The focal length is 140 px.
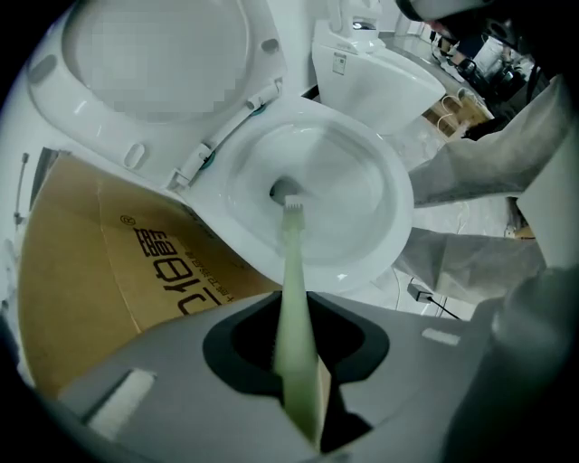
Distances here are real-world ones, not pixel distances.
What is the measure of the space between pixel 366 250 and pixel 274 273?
0.15 metres

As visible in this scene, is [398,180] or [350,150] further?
[350,150]

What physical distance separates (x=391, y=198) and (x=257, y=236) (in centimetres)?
25.2

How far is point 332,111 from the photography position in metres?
0.24

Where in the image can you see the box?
(100, 272)

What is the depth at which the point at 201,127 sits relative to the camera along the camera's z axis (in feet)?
0.59

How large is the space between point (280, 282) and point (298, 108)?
0.35 m

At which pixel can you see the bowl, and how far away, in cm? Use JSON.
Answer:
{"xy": [366, 164], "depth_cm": 26.2}

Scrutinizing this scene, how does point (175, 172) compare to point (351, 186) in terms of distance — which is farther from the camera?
point (351, 186)

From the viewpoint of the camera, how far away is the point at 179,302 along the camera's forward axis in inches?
5.89

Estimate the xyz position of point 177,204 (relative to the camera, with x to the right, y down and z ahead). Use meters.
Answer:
(-0.383, -0.082, 0.376)

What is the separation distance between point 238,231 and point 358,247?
21.7 centimetres

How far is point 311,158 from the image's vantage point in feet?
1.13

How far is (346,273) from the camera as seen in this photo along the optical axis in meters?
0.19

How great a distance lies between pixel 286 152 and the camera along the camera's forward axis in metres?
0.34

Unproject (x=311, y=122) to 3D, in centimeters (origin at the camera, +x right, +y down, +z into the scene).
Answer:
(4.4, -24.3, 26.4)

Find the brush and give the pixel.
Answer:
[291,272]

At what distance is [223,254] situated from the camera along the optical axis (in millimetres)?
356

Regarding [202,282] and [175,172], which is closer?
[175,172]

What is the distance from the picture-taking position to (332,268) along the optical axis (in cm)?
19.9
